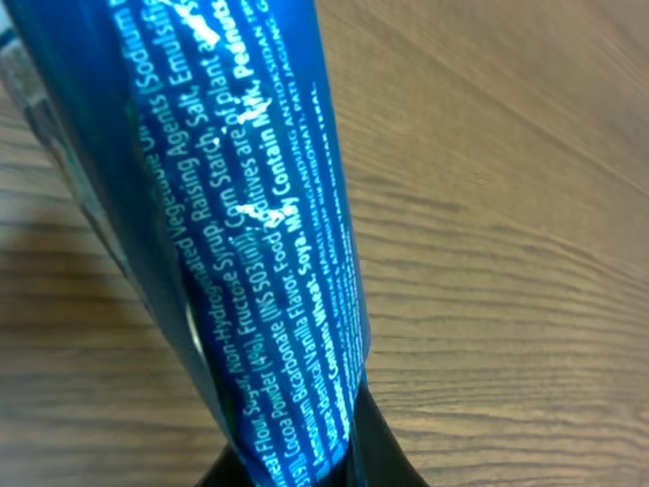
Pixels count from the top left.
How much farther away does the surface at x=646, y=463 sit than the surface at x=33, y=168? No need to be exact. approximately 227 millimetres
The surface at x=555, y=371 or the surface at x=35, y=332, which one's closer? the surface at x=35, y=332
Out of the surface at x=229, y=332 and the surface at x=561, y=309, which one is the farther away? the surface at x=561, y=309
How far from the camera would you say the surface at x=644, y=95 is? No need to be exact. approximately 459 millimetres
What's the 3D distance the surface at x=35, y=332 to the surface at x=229, y=332? No need to be exact. approximately 116 millimetres
Length of the straight line joining the surface at x=555, y=371 and the surface at x=646, y=463? No need to be exact. approximately 156 millimetres
